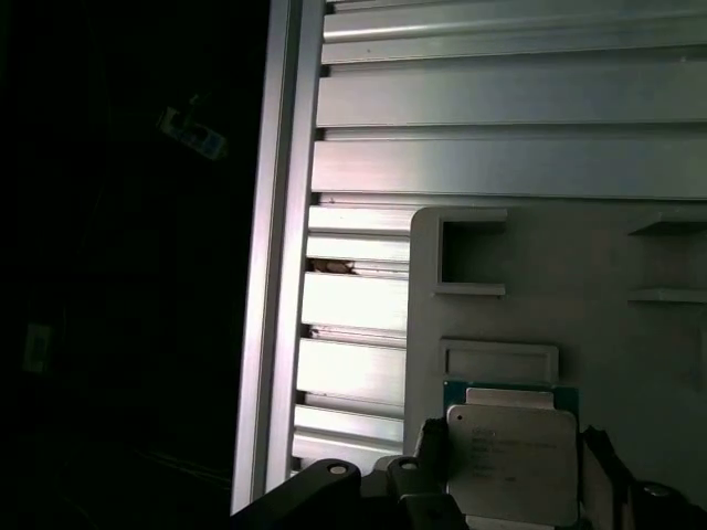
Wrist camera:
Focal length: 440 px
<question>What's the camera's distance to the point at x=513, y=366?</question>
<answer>About 8.4 inches.</answer>
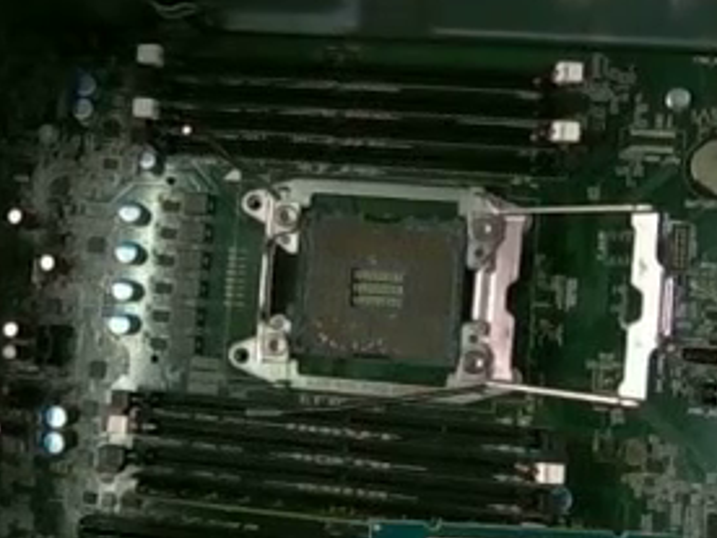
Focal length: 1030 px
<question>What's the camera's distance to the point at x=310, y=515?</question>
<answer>About 13.7 inches.</answer>
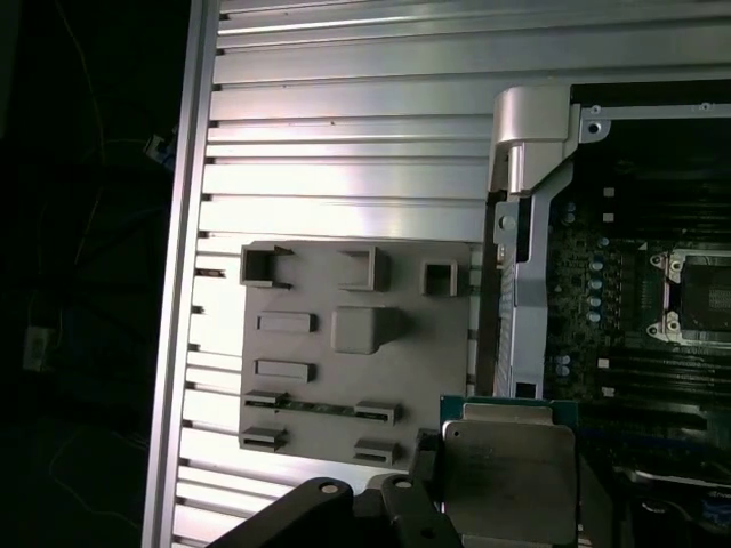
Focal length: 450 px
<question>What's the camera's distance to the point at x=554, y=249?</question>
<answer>About 14.1 inches.</answer>
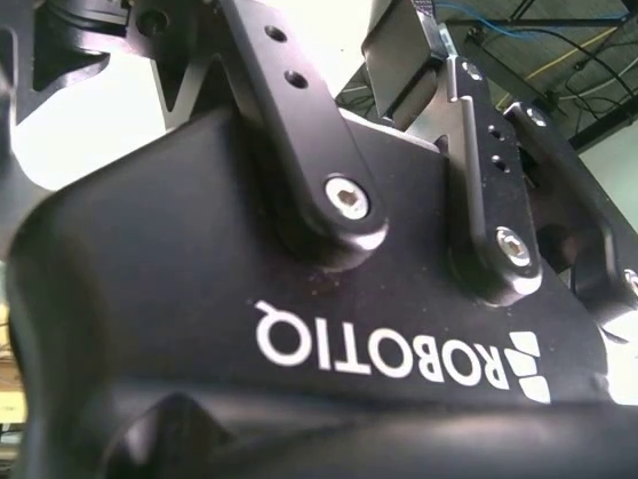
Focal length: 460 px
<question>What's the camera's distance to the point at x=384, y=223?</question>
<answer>About 3.0 inches.</answer>
